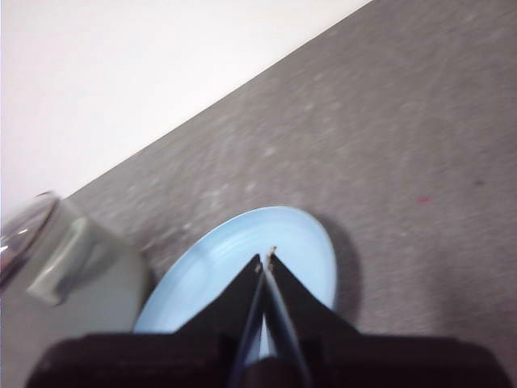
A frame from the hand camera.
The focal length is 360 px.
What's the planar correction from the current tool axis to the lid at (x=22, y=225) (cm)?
Move the gripper 27.7cm left and 11.4cm down.

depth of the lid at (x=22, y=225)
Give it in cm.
Estimated at 41.8cm.

